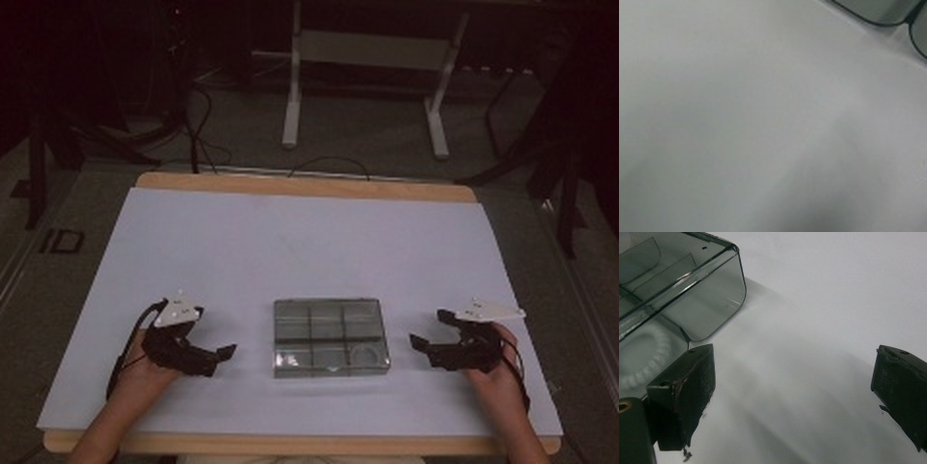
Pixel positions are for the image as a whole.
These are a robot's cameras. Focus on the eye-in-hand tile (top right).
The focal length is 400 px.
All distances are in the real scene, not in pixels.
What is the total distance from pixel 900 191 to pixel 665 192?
0.074m

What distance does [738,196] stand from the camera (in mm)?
122

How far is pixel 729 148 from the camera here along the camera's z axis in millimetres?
129

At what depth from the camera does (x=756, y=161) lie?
129mm

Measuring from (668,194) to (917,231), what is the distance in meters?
0.075

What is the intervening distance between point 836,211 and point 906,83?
0.062m

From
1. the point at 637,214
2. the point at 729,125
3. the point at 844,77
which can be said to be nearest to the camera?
the point at 637,214

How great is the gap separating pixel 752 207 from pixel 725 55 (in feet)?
0.189

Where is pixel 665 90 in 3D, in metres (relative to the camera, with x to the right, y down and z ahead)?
(-0.037, -0.009, 0.134)

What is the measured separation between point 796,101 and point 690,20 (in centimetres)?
5.2

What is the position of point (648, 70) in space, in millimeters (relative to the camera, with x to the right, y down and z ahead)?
(-44, -16, 137)

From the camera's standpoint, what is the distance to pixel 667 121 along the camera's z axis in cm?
12.8

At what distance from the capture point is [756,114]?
13.8cm

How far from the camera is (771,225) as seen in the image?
120mm

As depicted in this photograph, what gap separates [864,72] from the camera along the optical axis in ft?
0.522

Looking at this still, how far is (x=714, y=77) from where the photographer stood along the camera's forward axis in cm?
14.1

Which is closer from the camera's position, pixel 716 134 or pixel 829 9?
pixel 716 134

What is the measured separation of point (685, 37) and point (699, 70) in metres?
0.016

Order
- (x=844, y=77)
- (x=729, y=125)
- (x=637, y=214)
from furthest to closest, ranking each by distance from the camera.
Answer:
(x=844, y=77), (x=729, y=125), (x=637, y=214)

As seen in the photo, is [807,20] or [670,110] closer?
[670,110]

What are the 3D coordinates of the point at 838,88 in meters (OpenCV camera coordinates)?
(0.023, -0.010, 0.152)

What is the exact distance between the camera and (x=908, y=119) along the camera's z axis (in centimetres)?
15.2

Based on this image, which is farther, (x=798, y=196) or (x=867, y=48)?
(x=867, y=48)
